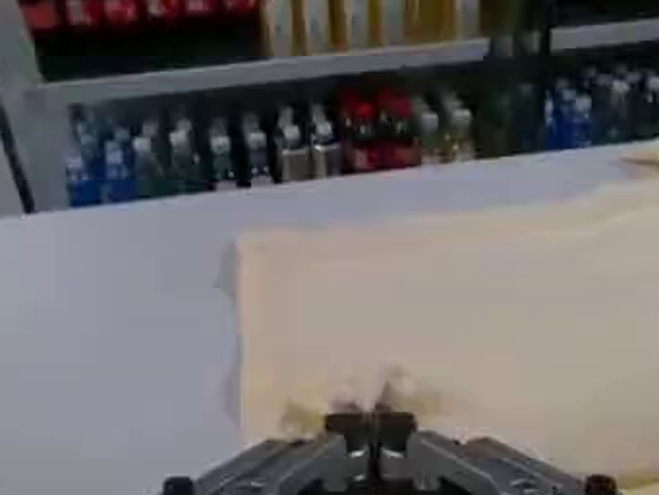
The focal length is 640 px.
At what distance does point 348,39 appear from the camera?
124.4 centimetres

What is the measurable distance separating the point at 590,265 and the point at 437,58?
93.0 centimetres

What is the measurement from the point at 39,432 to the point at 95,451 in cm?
3.5

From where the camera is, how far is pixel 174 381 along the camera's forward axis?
0.333 meters

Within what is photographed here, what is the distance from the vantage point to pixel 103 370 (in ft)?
1.132

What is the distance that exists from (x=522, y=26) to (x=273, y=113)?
55.2cm

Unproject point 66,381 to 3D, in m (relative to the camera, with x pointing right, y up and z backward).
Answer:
(-0.141, -0.072, -0.339)

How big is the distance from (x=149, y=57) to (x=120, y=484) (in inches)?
42.57

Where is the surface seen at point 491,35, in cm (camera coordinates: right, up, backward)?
(31.7, 41.3, -125.4)

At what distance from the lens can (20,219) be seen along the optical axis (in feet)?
1.710

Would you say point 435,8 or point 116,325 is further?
point 435,8

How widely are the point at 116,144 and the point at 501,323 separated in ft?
3.719

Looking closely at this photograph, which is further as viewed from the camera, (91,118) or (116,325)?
(91,118)

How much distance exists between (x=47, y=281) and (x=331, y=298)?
19.7 centimetres

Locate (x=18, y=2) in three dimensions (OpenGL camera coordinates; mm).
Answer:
(-560, 439, -1153)

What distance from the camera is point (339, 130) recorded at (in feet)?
4.408

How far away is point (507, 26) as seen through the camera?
3.955 ft

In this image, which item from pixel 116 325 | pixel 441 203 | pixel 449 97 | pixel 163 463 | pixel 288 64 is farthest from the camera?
pixel 449 97

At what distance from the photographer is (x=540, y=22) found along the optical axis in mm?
1169

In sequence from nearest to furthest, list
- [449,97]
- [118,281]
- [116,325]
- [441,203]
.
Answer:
[116,325] → [118,281] → [441,203] → [449,97]

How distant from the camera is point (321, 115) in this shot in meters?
1.370

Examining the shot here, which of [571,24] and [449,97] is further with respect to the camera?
[449,97]

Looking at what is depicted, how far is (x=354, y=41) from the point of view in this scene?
124.7 cm
